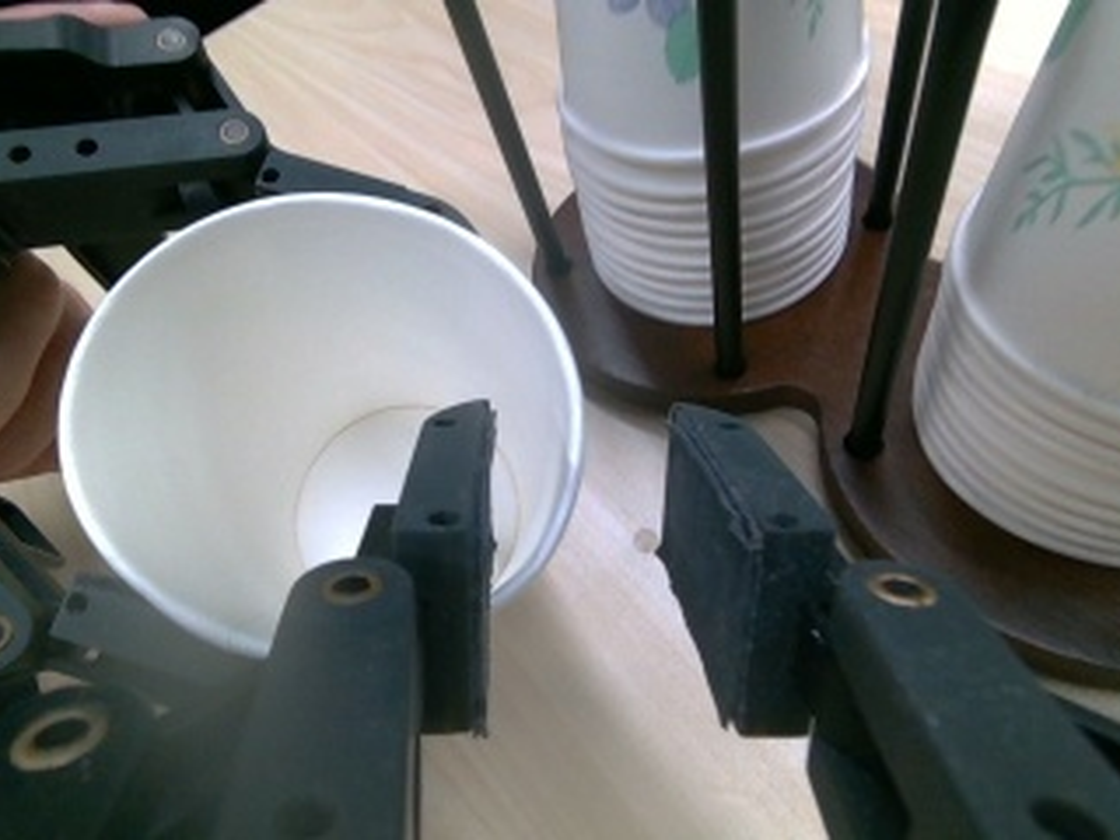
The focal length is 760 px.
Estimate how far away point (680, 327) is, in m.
0.205
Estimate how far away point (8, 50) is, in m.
0.119
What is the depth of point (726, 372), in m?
0.192
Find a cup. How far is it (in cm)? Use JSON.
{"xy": [327, 316], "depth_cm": 13.9}
